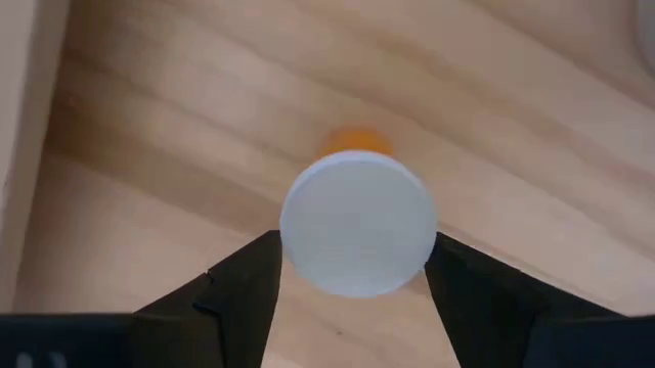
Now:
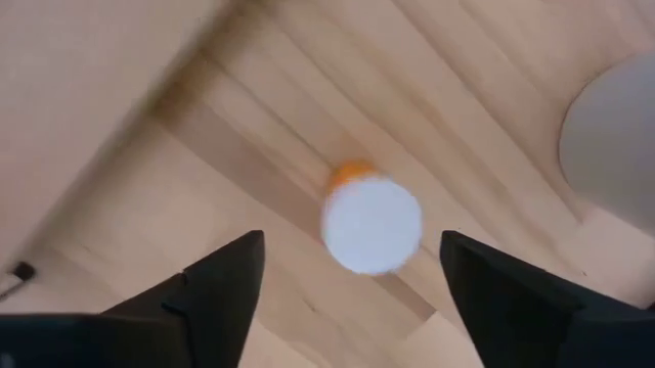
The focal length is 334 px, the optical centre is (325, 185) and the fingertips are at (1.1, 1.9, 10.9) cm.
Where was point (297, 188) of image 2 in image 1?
[269, 200]
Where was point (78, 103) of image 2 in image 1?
out of view
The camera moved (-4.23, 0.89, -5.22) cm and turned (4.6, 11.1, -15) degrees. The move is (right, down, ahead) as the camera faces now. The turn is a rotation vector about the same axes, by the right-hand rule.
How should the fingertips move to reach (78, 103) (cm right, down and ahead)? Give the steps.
In image 1: out of view, so can't triangulate
Estimated depth ≈ 15.4 cm
Right of the camera = (x - centre x) * depth / focal length = (78 - 325) * 15.4 / 334 = -11.4 cm
Down from the camera = (y - centre y) * depth / focal length = (103 - 185) * 15.4 / 334 = -3.8 cm
Offset = (right, down, depth) - fingertips = (-11.4, -3.8, 15.4) - (1.1, 1.9, 10.9) = (-12.5, -5.7, 4.5) cm
If I closed now, would that point be between the fingertips? no
